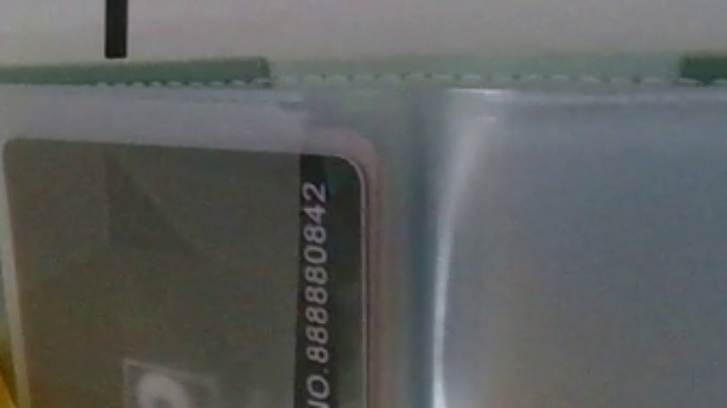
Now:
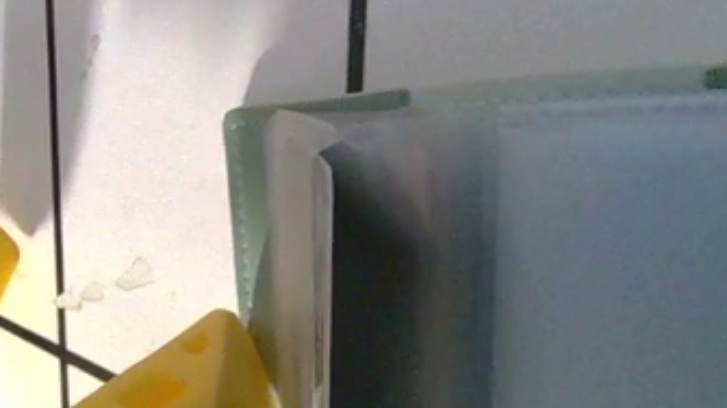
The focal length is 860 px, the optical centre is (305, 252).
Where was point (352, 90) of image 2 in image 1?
[111, 44]
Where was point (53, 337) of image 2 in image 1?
out of view
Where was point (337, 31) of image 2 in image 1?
out of view
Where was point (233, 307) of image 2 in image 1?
out of view
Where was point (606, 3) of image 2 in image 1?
out of view
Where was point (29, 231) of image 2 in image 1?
out of view
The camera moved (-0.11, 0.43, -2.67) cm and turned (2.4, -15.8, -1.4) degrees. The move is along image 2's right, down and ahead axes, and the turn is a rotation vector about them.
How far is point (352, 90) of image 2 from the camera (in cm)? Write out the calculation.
Same point in image 1: (111, 44)
Lens distortion: small
With the camera's turn undone = (111, 44) rotated by (-2.4, 15.8, 1.4) degrees = (357, 84)
Shift in y = 84 − 90 = -6 px, too small to triangulate
Depth by eye ≈ 14.6 cm
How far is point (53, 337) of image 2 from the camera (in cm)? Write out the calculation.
Same point in image 1: out of view, so can't triangulate
Depth by eye ≈ 23.3 cm
